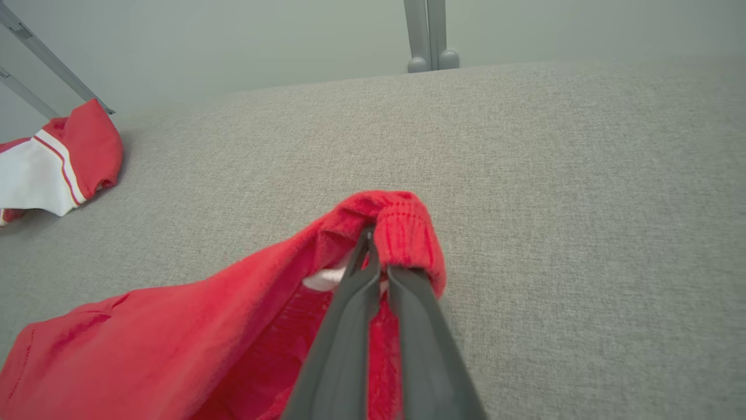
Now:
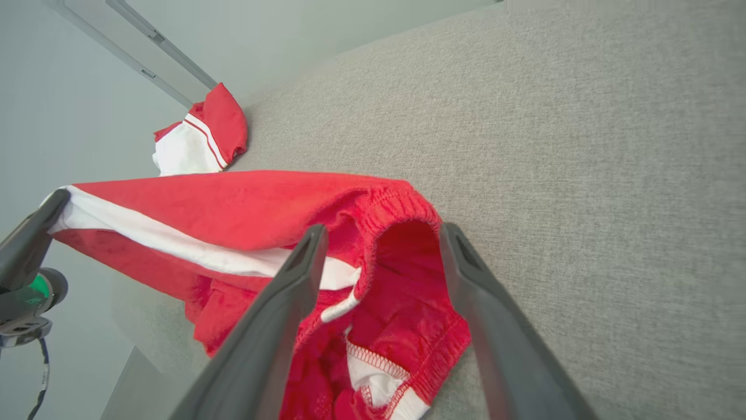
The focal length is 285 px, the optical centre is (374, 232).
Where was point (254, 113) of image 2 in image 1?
[135, 139]
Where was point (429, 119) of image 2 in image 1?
[346, 175]
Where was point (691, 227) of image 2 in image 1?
[598, 309]
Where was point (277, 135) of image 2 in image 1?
[162, 169]
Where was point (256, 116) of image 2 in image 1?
[136, 144]
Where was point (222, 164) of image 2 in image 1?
[79, 199]
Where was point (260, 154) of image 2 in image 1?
[134, 191]
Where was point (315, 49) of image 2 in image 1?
[224, 80]
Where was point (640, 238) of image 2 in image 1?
[557, 320]
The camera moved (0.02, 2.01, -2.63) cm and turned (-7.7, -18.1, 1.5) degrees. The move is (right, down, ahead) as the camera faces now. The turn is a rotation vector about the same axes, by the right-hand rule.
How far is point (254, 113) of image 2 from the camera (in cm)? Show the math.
In image 1: (135, 139)
Lens distortion: small
With the camera's turn undone = (135, 139) rotated by (7.7, 18.1, -1.5) degrees = (250, 120)
Parallax in y = 120 - 113 = 7 px, too small to triangulate
Estimated depth ~ 42.2 cm
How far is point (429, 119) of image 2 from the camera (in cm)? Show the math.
In image 1: (346, 175)
Lens distortion: small
With the camera's turn undone = (346, 175) rotated by (7.7, 18.1, -1.5) degrees = (436, 132)
Parallax in y = 132 - 119 = 13 px
Pixels from centre = 132 - 232 = -100 px
Depth = (focal length * move down - pixels from centre * move ahead) / parallax = (285 * 2.01 - (-100) * (-2.63)) / 13 = (572.85 - 263) / 13 = 309.85 / 13 = 23.8 cm
